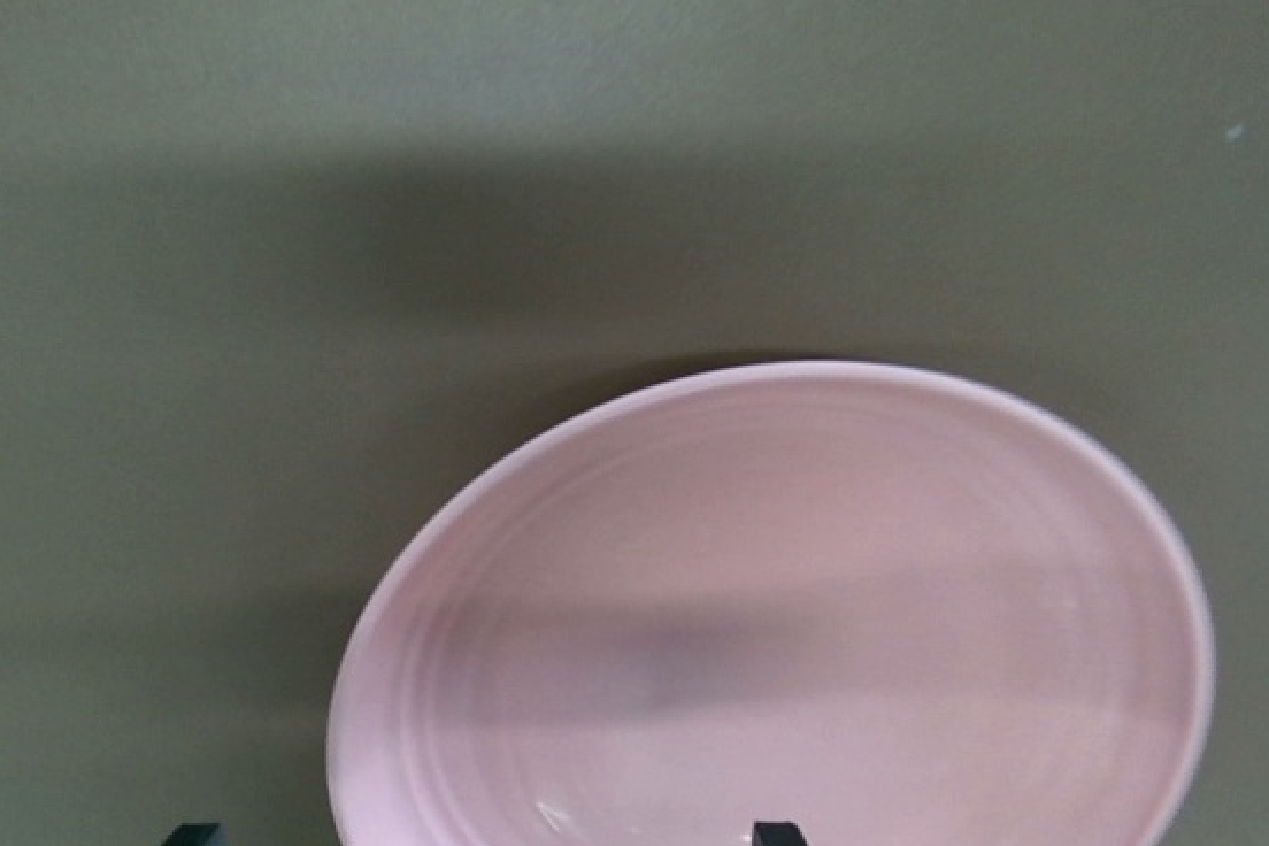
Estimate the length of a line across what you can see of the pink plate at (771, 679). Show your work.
Real span: about 19.3 cm
Opposite edges: (332, 799), (1205, 598)
Span in pixels = sqrt((1205 - 332)^2 + (799 - 598)^2) = 896 px
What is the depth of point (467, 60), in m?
0.162
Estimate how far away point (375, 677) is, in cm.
19.1
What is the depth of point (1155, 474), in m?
0.200
